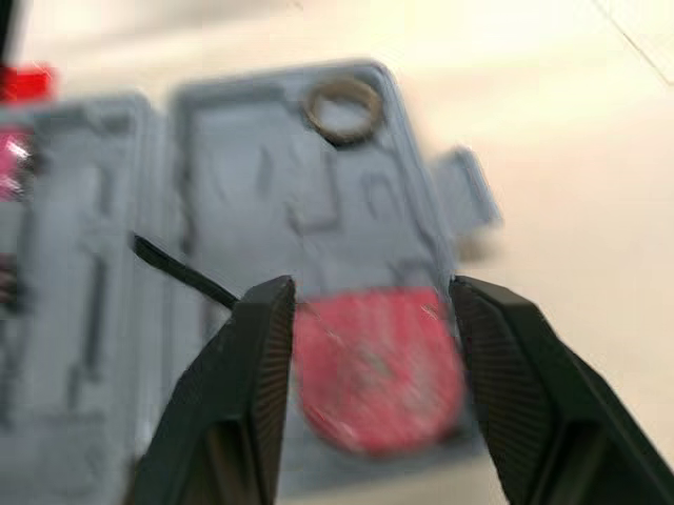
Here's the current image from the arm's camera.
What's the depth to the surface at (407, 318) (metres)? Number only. 0.156
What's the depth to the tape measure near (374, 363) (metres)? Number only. 0.149
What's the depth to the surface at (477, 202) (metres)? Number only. 0.168
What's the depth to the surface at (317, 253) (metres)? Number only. 0.179
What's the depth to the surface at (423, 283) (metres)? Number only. 0.170
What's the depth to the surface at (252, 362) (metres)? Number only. 0.068
